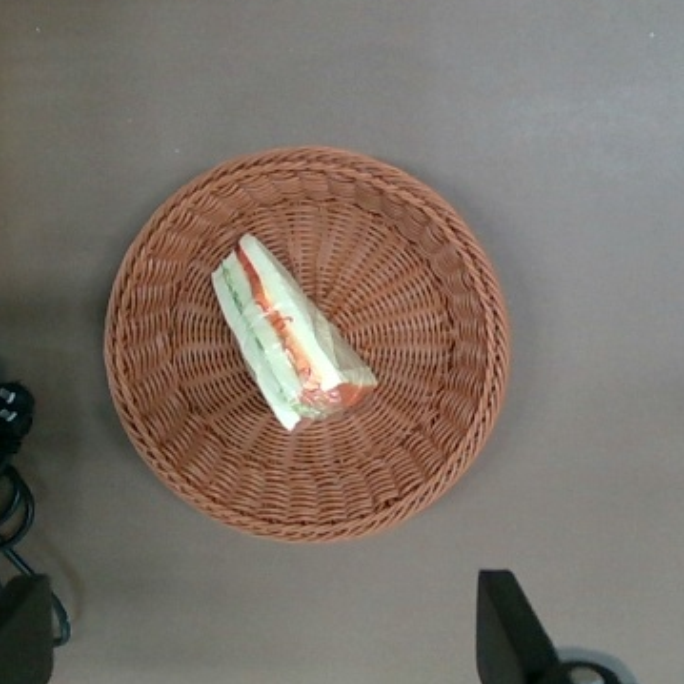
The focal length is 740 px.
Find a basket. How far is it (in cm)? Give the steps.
Position in the image: (402, 469)
Edges: (105, 344), (507, 344)
Size in pixels = 507 − 105 = 402 px
True size ≈ 28.9 cm
Depth = focal length × true size / size in pixels = 740 × 28.9 / 402 = 53.2 cm
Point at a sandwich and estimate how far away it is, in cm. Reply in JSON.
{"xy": [292, 336], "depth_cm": 48.3}
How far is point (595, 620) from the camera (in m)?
0.62
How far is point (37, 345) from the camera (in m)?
0.59
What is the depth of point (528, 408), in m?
0.59
